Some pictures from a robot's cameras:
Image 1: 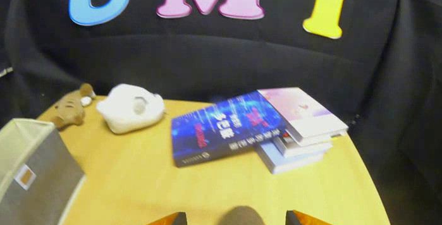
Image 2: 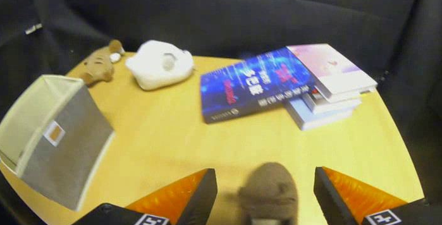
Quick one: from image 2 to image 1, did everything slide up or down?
down

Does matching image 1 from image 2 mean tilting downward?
no

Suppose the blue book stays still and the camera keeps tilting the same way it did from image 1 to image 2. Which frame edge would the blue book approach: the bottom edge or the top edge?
the top edge

